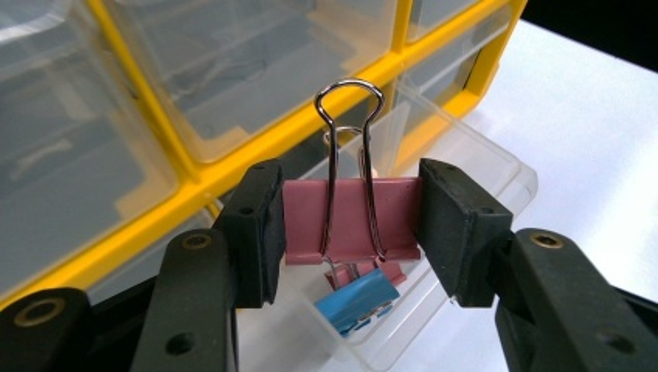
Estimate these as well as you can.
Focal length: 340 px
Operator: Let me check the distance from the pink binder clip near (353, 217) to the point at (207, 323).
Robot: Around 0.051 meters
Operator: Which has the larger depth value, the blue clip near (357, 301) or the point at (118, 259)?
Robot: The blue clip near (357, 301)
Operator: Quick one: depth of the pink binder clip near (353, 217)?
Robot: Around 0.094 meters
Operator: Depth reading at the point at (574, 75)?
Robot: Around 0.352 meters
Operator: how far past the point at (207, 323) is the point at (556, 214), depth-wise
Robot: Around 0.209 meters
